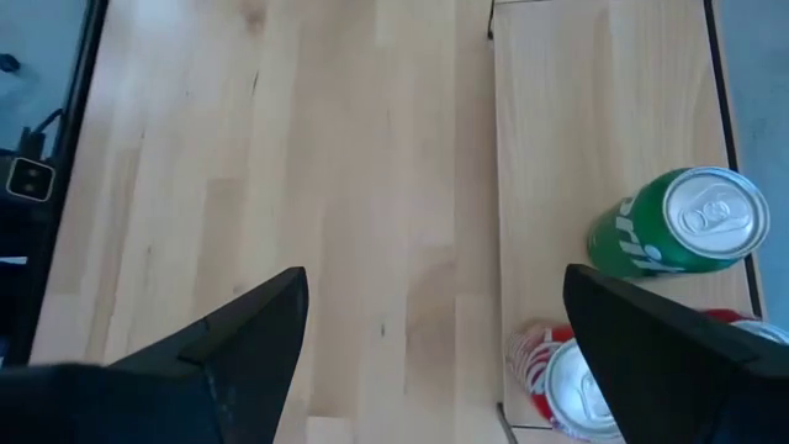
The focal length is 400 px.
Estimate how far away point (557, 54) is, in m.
0.394
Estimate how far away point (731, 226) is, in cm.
22.4
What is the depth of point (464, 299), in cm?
39.8
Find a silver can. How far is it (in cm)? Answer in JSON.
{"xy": [576, 401], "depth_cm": 21.6}
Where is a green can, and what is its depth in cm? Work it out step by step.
Position in the image: (692, 223)
Edge pixels: (673, 170), (681, 272)
Apparent size = √((681 - 673)² + (272 - 170)²) = 102 px
True size ≈ 6.1 cm
Depth = focal length × true size / apparent size = 400 × 6.1 / 102 = 23.9 cm
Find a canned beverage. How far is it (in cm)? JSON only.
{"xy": [546, 363], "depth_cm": 22.5}
